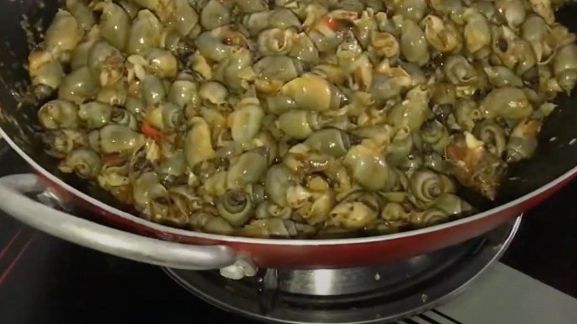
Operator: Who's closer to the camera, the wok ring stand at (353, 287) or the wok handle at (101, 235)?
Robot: wok handle
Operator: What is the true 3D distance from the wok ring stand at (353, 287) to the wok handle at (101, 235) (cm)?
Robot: 18.2
